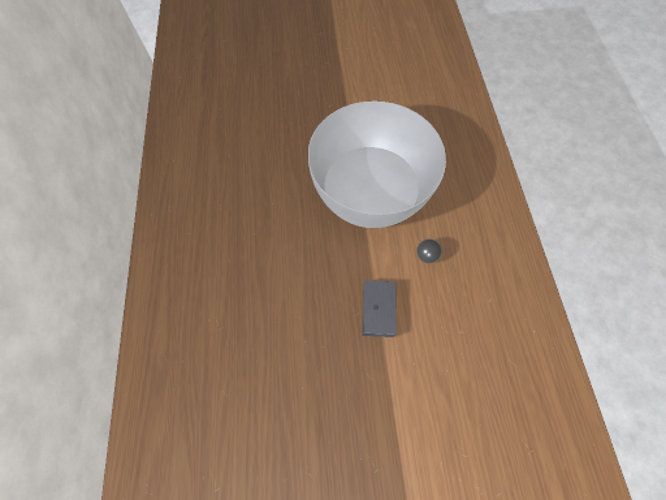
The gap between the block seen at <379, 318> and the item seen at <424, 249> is 2.3 inches.
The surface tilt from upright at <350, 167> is 90 deg.
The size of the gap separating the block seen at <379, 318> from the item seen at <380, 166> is 3.5 inches.
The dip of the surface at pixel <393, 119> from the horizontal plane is 81 deg.
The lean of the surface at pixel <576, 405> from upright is 90 deg.
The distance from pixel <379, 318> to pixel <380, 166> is 11.4 inches.
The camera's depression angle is 67 deg.
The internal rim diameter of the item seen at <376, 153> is 8.5 inches.
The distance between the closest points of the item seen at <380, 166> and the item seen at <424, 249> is 1.7 inches.
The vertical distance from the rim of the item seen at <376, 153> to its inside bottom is 3.6 inches.
